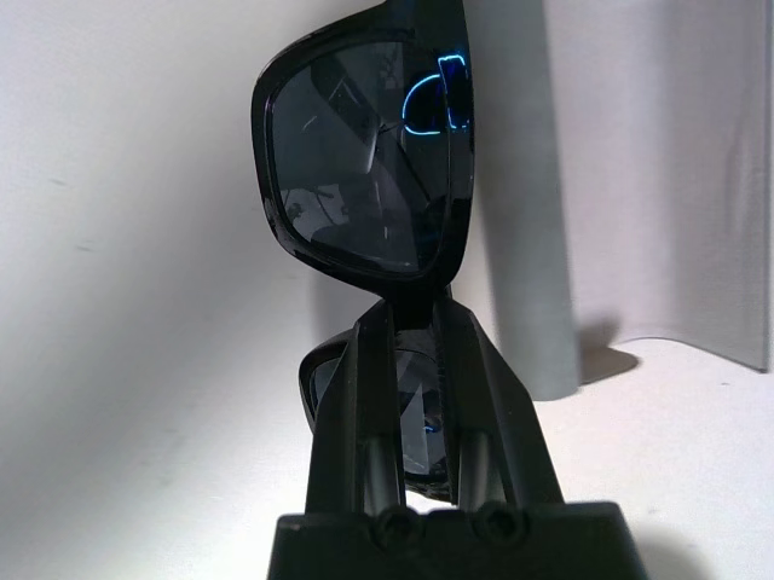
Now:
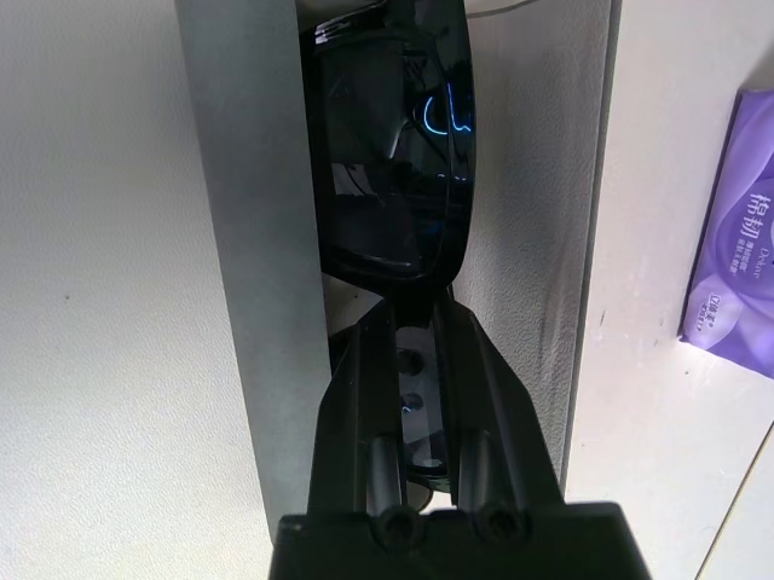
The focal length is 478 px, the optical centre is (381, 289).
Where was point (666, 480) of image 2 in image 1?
out of view
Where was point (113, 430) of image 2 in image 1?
hidden
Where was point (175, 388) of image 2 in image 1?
hidden
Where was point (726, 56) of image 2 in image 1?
out of view
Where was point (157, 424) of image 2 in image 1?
hidden
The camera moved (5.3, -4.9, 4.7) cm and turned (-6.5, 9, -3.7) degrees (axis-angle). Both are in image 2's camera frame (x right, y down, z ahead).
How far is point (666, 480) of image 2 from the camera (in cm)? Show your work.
In image 1: out of view, so can't triangulate
Depth ≈ 25.5 cm
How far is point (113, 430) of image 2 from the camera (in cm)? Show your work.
In image 1: hidden, so can't triangulate
Depth ≈ 13.2 cm
